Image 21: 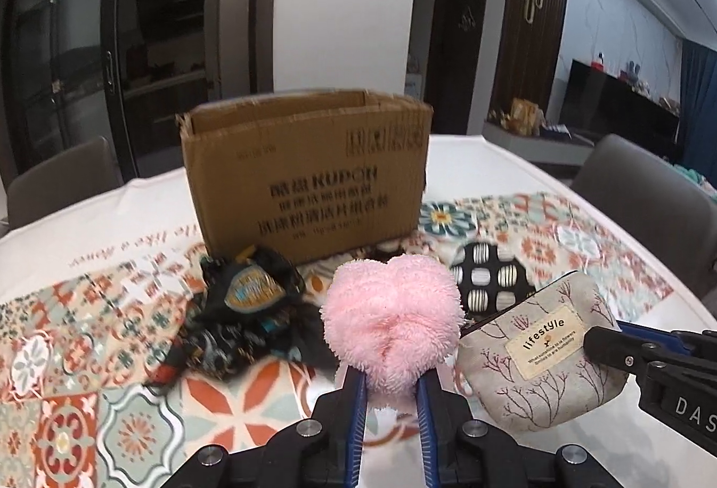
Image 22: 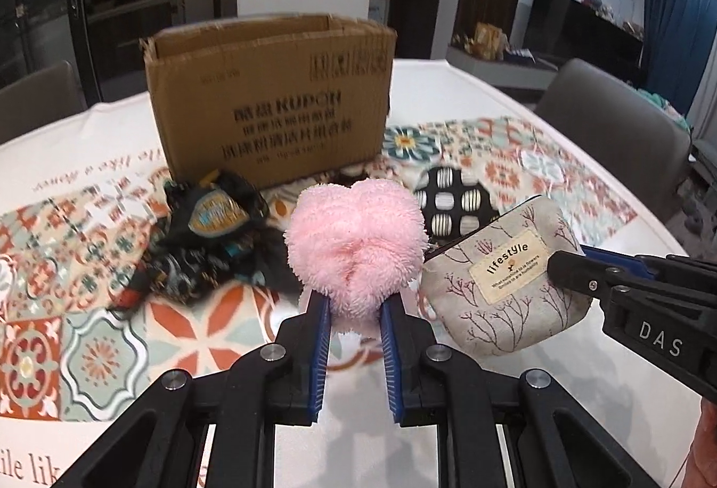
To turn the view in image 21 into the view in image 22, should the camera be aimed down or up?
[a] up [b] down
b
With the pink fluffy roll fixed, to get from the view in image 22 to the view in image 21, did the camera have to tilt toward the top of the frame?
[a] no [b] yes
b
